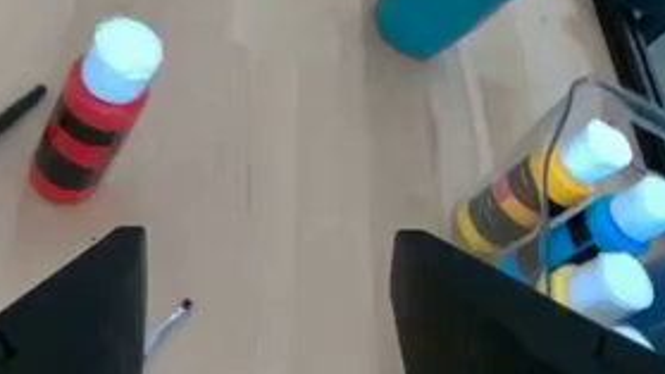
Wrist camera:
Relative to the camera, the surface at (296, 1) sits at a depth of 507 mm.
The surface at (206, 287) lies at roughly 364 mm from the camera.
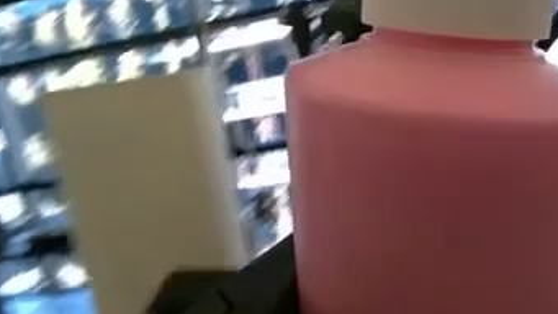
Relative to the camera, the surface at (94, 151) sits at a depth of 504 mm.
The surface at (532, 216) lies at roughly 57 mm from the camera.
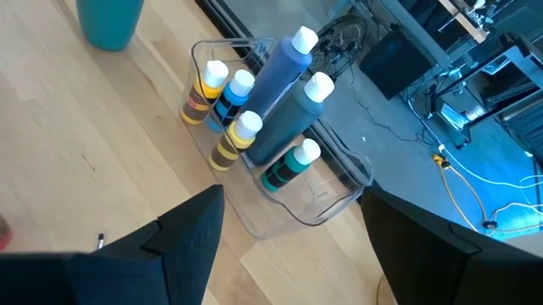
Relative to the camera, the surface at (509, 152) sits at a depth of 3575 mm.
The surface at (131, 57) lies at roughly 397 mm from the camera.
